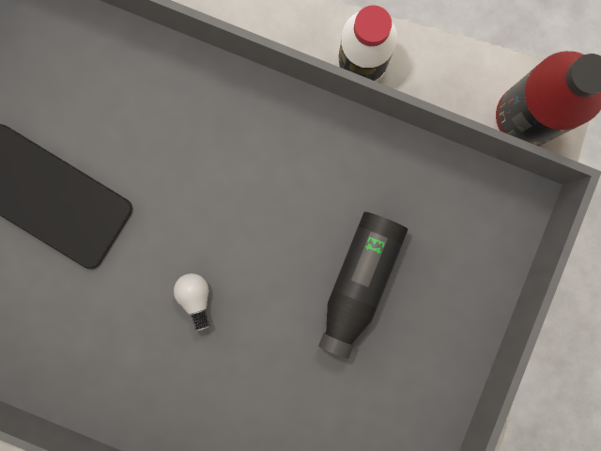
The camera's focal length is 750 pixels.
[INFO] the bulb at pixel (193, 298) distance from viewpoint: 0.676 m
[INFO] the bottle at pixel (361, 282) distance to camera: 0.663 m
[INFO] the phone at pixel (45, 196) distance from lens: 0.704 m
